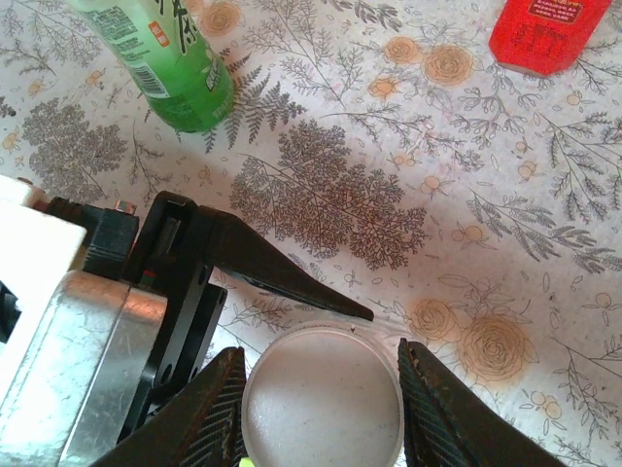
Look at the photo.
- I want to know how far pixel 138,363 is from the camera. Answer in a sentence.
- Pixel 138,363 sits about 85mm away.
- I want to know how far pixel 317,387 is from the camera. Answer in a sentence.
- Pixel 317,387 sits about 93mm away.
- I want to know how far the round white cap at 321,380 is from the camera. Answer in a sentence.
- The round white cap at 321,380 sits about 93mm away.
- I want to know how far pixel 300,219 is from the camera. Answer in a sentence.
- Pixel 300,219 sits about 287mm away.
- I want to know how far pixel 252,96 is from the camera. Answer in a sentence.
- Pixel 252,96 sits about 325mm away.
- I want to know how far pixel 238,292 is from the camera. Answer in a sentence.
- Pixel 238,292 sits about 279mm away.
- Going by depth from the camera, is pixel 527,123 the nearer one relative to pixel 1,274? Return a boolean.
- false
